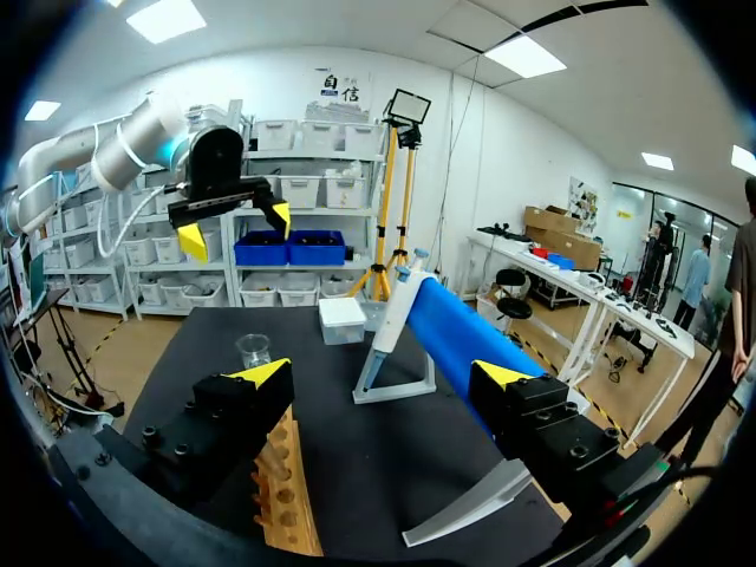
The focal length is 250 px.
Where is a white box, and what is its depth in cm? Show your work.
Pixel: (343, 318)
Edges: (322, 322), (365, 319)
Size in pixels = √((365 − 322)² + (322 − 319)²) = 43 px
Physical size ≈ 10.5 cm
Distance = focal length × physical size / size in pixels = 250 × 10.5 / 43 = 61.0 cm
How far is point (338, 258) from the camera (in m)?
1.82
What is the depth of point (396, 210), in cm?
238.1
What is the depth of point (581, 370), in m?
1.51
